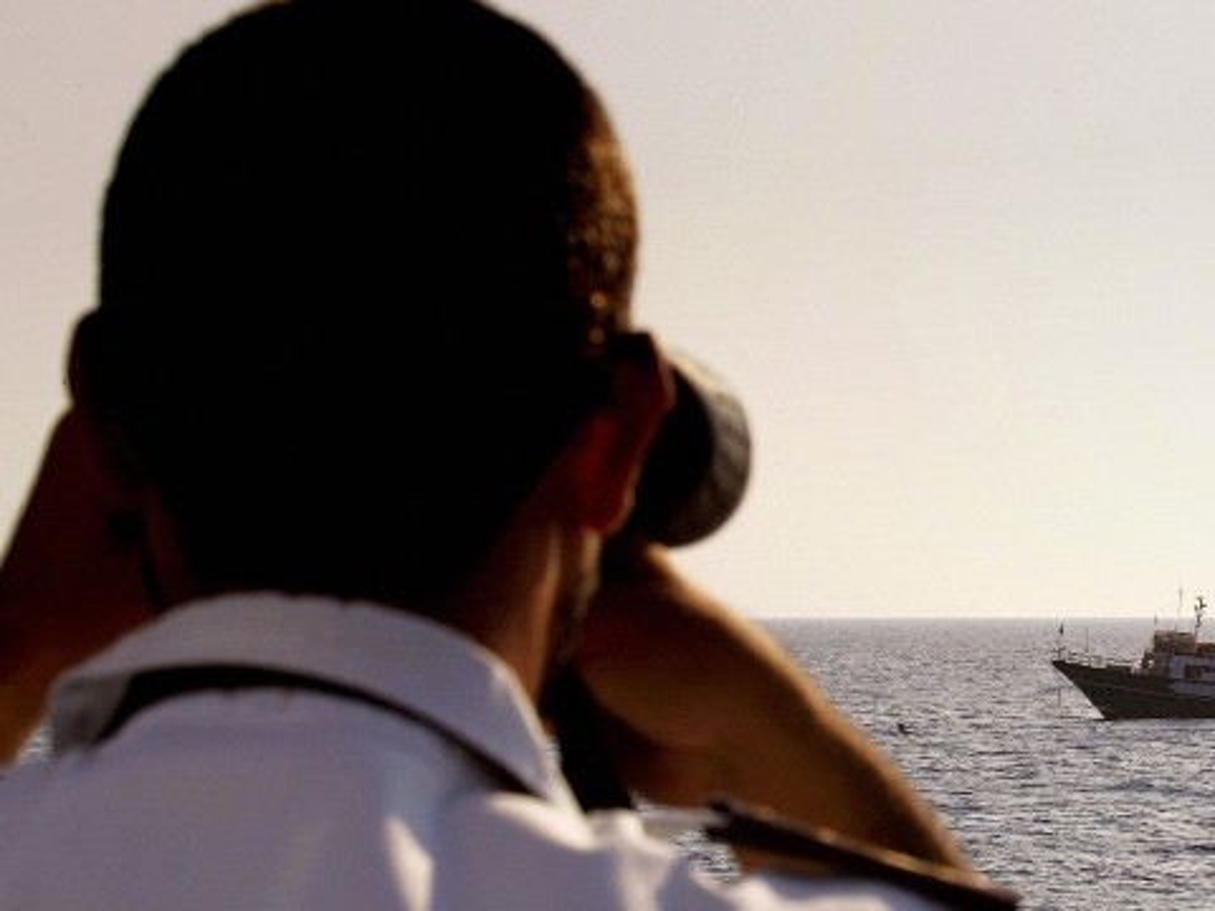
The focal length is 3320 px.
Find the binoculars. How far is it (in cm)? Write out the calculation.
Pixel: (694, 461)
Edge pixels: (672, 545), (715, 373)
Size in pixels = sqrt((715 - 672)**2 + (545 - 373)**2) = 177 px
Physical size ~ 6.7 cm
Distance from the camera = focal length * physical size / size in pixels = 3320 * 6.7 / 177 = 125.7 cm
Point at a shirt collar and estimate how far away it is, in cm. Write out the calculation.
Pixel: (335, 659)
Edge pixels: (67, 674), (527, 699)
Size in pixels = sqrt((527 - 67)**2 + (699 - 674)**2) = 461 px
Physical size ~ 13.7 cm
Distance from the camera = focal length * physical size / size in pixels = 3320 * 13.7 / 461 = 98.7 cm
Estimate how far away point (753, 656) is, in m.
1.184
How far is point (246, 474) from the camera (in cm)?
102.9
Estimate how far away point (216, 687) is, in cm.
98.4
